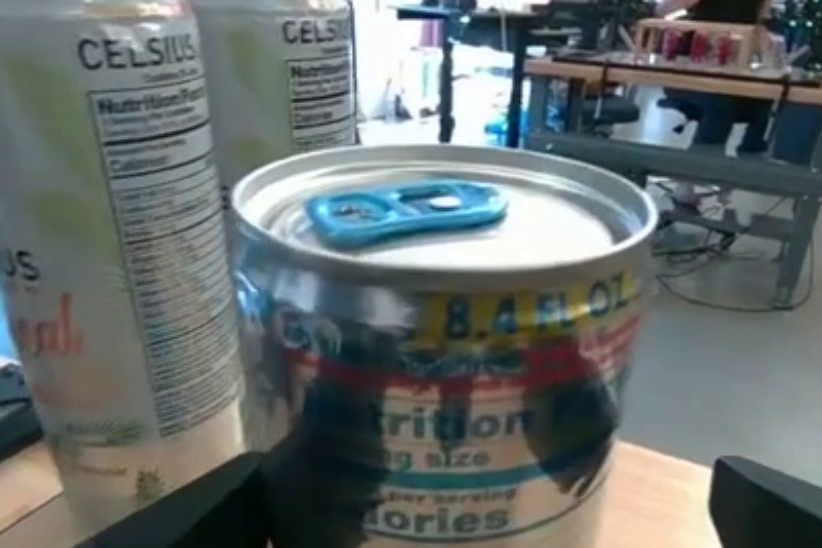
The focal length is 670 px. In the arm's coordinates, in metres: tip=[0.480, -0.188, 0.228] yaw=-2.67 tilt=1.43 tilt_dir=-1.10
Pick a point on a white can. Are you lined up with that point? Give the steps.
White can: pixel (72, 101)
Going straight down, the gripper lands at: (512, 477)
Error right in the image ≈ -0.085 m
Error up in the image ≈ 0.053 m
Image right, in the arm's axes = (cos(yaw), sin(yaw)) = (cos(-2.67), sin(-2.67)) = (-0.891, -0.454)
Image up, in the arm's axes = (-sin(yaw), cos(yaw)) = (0.454, -0.891)
Move = error right × image right + error up × image up = -0.085 × (-0.891, -0.454) + 0.053 × (0.454, -0.891) = (0.100, -0.009) m
Goal = tip + move = (0.480, -0.188) + (0.100, -0.009) = (0.580, -0.197) m
Length of the move = √(0.100² + (-0.009)²) = 0.100 m
Lined up (within 0.02 m)? 0.100 ≥ 0.02, so no
